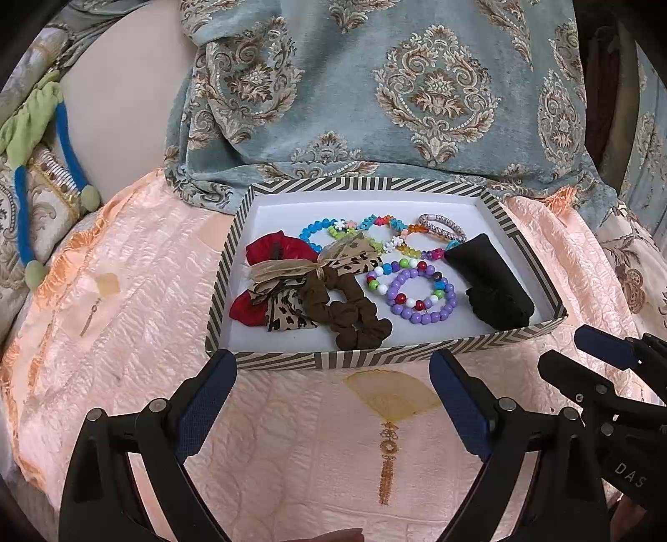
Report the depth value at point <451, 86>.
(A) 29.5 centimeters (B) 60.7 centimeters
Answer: (A) 29.5 centimeters
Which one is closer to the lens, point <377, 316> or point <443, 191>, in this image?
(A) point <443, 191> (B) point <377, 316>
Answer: (B) point <377, 316>
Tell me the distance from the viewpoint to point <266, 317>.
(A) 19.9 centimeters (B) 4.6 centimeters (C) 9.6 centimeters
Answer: (A) 19.9 centimeters
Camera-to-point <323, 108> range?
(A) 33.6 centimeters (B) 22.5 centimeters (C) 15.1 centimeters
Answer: (A) 33.6 centimeters
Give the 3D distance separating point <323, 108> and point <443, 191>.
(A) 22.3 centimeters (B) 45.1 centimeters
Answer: (A) 22.3 centimeters
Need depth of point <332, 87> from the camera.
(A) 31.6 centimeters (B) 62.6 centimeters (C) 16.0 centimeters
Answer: (A) 31.6 centimeters
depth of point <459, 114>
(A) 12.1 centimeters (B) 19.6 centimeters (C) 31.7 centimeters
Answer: (C) 31.7 centimeters
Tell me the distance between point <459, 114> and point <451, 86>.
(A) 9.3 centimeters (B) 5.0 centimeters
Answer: (B) 5.0 centimeters
